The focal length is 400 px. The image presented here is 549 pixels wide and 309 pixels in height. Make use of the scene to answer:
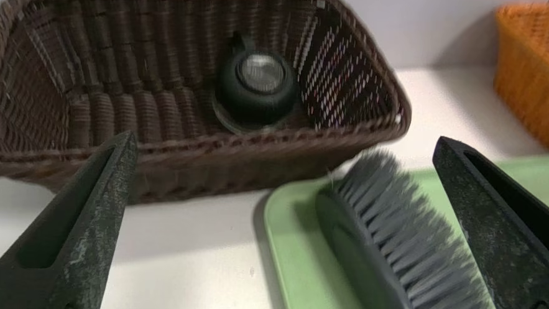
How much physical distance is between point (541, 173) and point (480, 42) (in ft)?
0.595

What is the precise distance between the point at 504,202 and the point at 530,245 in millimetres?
14

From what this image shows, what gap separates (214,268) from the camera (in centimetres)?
29.8

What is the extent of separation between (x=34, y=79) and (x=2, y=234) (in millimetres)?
124

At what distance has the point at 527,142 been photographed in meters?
0.448

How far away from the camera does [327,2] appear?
381 mm

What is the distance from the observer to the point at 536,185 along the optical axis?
1.315 ft

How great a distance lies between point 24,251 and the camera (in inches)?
2.90

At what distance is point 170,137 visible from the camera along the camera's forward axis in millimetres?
363

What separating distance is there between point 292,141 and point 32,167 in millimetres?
154

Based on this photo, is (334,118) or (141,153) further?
(334,118)

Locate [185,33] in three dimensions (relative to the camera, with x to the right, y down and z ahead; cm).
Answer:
(-8.4, -11.4, 37.5)

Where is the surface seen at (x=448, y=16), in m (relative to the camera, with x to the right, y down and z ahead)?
(0.196, -0.156, 0.462)

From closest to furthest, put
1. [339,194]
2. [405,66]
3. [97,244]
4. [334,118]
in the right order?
[97,244], [339,194], [334,118], [405,66]

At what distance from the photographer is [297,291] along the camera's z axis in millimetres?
294

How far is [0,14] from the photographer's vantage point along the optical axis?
300 mm

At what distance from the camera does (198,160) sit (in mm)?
242

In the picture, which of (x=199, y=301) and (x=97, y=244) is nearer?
(x=97, y=244)

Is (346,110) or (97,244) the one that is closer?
(97,244)

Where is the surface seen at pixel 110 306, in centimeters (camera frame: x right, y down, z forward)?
(-11.3, 10.5, 26.9)

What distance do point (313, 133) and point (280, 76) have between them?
0.107 meters

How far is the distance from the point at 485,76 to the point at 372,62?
27.4 cm

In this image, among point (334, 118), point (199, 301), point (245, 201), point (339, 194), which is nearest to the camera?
point (199, 301)
